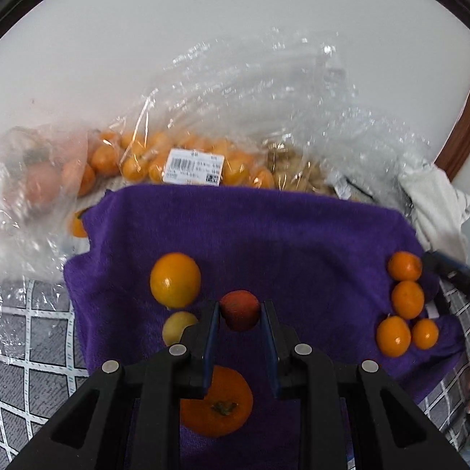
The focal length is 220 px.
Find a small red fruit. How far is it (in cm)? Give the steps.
Location: (239, 306)
Opposite edges: (236, 290), (245, 330)
Span in the image = sqrt((245 - 236)**2 + (330 - 290)**2) = 41 px
Actual span ~ 2.2 cm
Distance = focal length * actual span / span in the image = 220 * 2.2 / 41 = 11.8 cm
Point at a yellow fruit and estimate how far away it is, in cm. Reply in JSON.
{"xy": [173, 328], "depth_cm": 11.5}
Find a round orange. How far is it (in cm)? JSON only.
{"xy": [404, 266], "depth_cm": 18.4}
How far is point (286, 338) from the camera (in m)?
0.086
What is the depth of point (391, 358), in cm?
14.9
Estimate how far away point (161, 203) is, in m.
0.159
